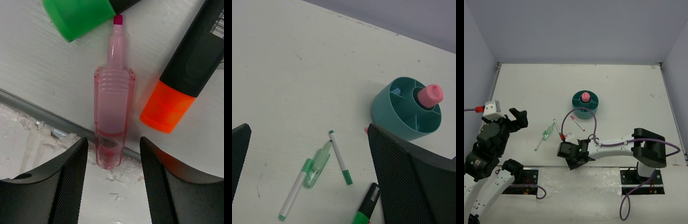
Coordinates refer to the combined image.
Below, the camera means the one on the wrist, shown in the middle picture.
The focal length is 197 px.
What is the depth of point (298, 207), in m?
0.370
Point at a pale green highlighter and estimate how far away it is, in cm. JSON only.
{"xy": [319, 167], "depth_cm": 40.5}
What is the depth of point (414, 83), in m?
0.492
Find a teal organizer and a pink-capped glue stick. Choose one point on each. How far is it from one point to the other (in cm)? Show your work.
Teal organizer: pixel (390, 112), depth ≈ 43.5 cm
Pink-capped glue stick: pixel (430, 94), depth ≈ 40.1 cm
Gap in the image plane ≈ 8.1 cm
Depth gap = 43.5 - 40.1 = 3.4 cm
Distance = √(gap in the image plane² + depth gap²) = √(8.1² + 3.4²) = 8.8 cm
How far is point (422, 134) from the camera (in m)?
0.428
